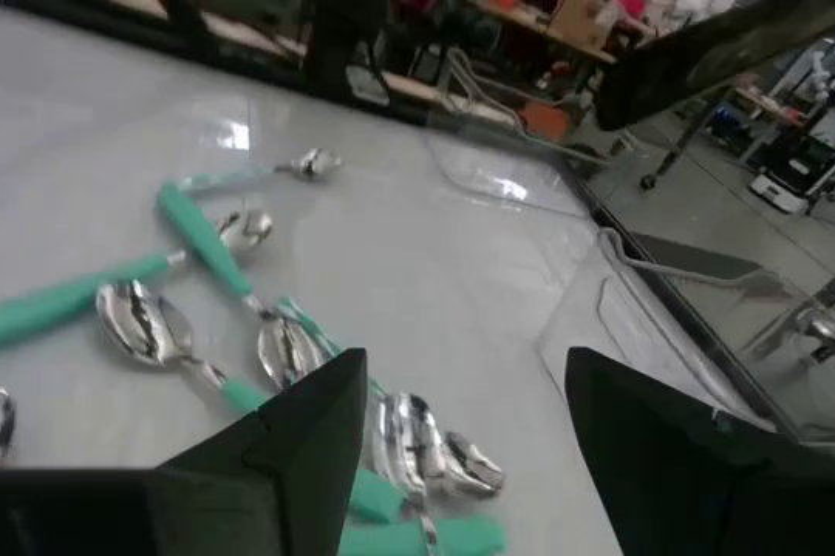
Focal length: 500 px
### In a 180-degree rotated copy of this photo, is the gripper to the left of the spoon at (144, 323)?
yes

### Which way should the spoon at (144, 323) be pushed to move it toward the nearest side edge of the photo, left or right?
left

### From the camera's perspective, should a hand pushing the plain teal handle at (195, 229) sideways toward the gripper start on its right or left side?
left

